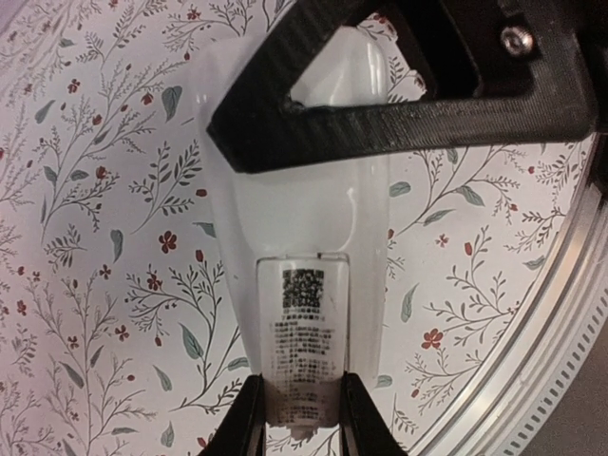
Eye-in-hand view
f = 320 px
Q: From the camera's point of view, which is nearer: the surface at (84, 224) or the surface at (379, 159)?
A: The surface at (379, 159).
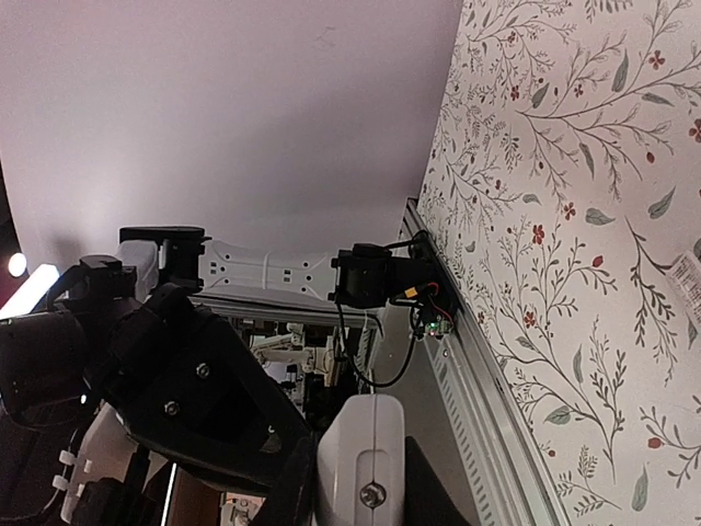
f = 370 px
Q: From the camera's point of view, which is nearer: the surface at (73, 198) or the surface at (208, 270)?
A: The surface at (208, 270).
